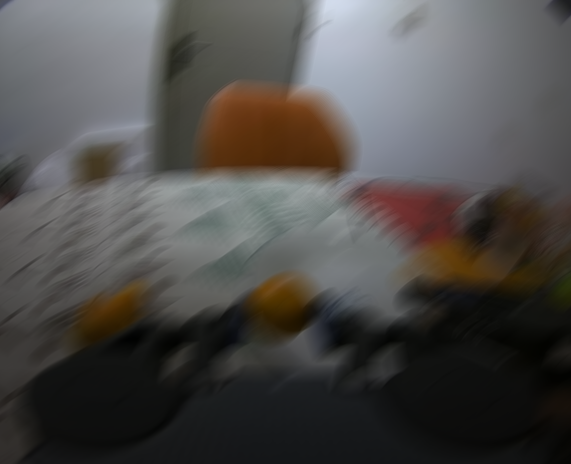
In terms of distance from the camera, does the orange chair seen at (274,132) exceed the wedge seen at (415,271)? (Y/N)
Y
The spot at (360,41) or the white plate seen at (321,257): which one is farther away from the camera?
The spot at (360,41)
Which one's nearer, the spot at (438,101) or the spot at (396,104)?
The spot at (438,101)
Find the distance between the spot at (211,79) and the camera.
52.3 inches
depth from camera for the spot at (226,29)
46.1 inches
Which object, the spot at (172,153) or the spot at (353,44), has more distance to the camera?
The spot at (172,153)
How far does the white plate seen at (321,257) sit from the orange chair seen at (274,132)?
22.6 inches
